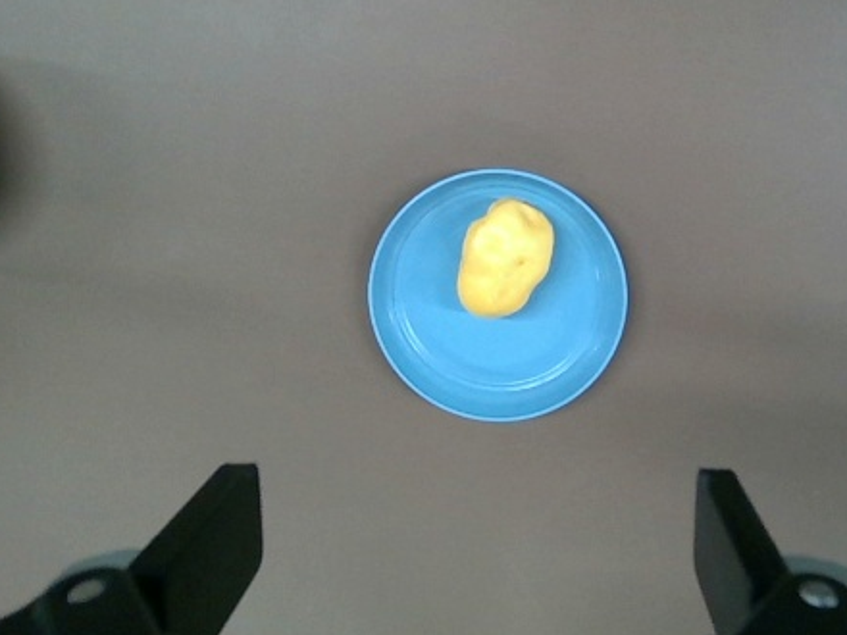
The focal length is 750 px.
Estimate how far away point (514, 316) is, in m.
0.598
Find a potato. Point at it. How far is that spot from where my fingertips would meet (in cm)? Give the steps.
Where the fingertips would meet: at (485, 485), depth ≈ 16.4 cm
Potato: at (505, 256), depth ≈ 53.8 cm
Forward = object depth - fingertip depth = 53.8 - 16.4 = 37.4 cm
Right of the fingertips ≈ -1.0 cm
Down from the fingertips ≈ -2.9 cm
Total distance = √(forward² + right² + down²) = √(37.4² + (-1.0)² + (-2.9)²) = 37.5 cm
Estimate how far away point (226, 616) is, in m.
0.131
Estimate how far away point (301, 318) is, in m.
0.607
